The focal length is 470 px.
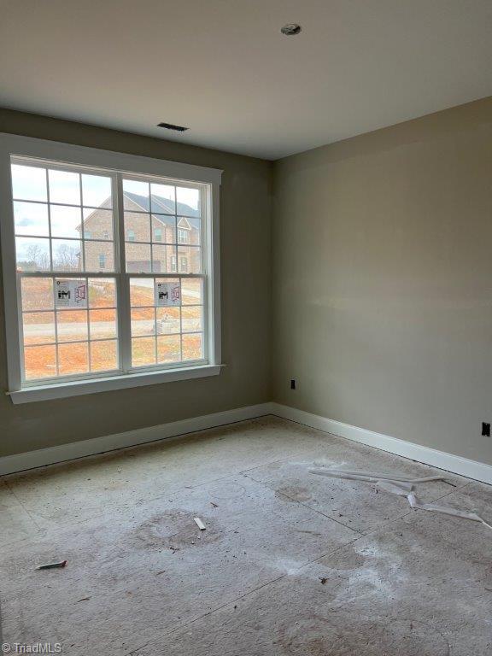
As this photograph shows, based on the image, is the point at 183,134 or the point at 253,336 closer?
the point at 183,134

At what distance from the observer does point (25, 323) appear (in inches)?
146

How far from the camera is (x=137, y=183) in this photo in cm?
422

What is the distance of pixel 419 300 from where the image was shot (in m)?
3.82

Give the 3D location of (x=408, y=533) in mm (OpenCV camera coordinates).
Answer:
(958, 1209, 2785)

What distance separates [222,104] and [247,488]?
275cm

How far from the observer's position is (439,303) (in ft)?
12.1

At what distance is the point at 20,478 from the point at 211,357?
6.57ft

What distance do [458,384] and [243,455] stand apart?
5.95 ft

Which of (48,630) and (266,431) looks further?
(266,431)

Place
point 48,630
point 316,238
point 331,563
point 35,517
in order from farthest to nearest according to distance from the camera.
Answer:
point 316,238 → point 35,517 → point 331,563 → point 48,630

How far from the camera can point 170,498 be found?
3.24 meters

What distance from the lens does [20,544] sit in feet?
8.81

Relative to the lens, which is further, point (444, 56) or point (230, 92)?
point (230, 92)

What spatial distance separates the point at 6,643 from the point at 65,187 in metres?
3.13

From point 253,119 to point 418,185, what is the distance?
141 cm

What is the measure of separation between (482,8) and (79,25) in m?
1.91

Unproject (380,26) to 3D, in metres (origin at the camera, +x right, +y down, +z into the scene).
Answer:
(0.67, -1.49, 2.34)

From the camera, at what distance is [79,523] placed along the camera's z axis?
2.92 metres

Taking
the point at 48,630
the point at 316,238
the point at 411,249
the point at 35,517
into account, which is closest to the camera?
the point at 48,630

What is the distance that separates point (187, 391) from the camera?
4602mm

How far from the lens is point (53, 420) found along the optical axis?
12.6 feet

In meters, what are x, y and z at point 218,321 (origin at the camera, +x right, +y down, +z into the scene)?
(-0.28, -0.06, 4.76)
